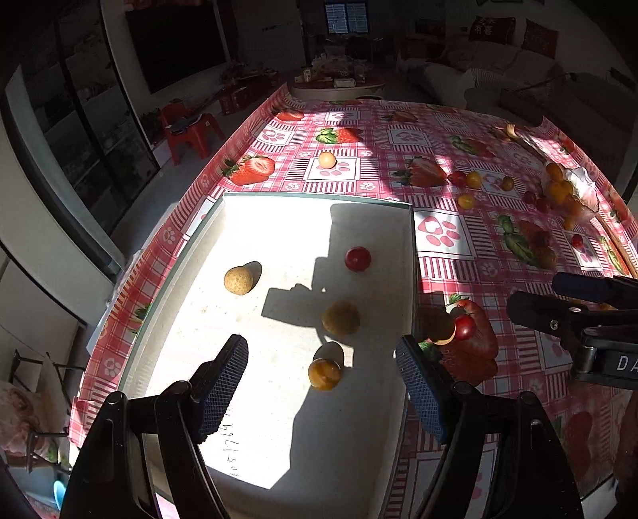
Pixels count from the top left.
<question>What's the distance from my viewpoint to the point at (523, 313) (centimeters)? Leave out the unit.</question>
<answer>9.0</answer>
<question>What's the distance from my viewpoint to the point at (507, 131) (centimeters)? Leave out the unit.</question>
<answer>38.6</answer>
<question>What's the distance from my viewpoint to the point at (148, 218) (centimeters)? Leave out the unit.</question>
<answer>128.2</answer>
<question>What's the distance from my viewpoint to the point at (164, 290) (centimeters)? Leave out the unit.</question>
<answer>18.6</answer>
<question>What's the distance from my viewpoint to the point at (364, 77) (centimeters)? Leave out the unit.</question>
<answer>140.3</answer>
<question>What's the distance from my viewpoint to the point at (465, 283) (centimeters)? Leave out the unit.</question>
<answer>19.9</answer>
